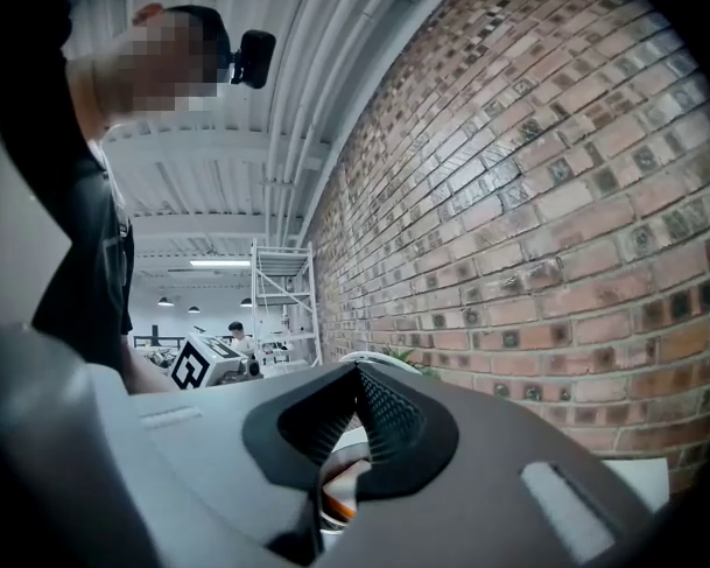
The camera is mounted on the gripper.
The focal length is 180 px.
Q: Give me the difference in range between pixel x=433, y=232 and pixel x=500, y=277, the first being farther.
A: 4.3 centimetres
B: 10.7 centimetres
C: 6.8 centimetres
D: 17.0 centimetres
A: D
Q: For the log: distance between pixel x=475, y=369 and pixel x=450, y=222?
A: 62.3 centimetres
B: 40.0 centimetres
A: B
Q: Which one is less deep in the scene, pixel x=286, y=259 or pixel x=464, y=331?
A: pixel x=464, y=331
B: pixel x=286, y=259
A: A
Q: whats closer to the camera pixel x=475, y=369 or pixel x=279, y=218
A: pixel x=279, y=218
B: pixel x=475, y=369
A: B
Q: What is the distance between the camera and pixel x=450, y=222?
A: 21.2 centimetres
B: 43.8 centimetres
A: B
Q: Next, the distance between pixel x=286, y=259 and pixel x=433, y=232.
A: 362.9 centimetres
B: 169.0 centimetres
A: B
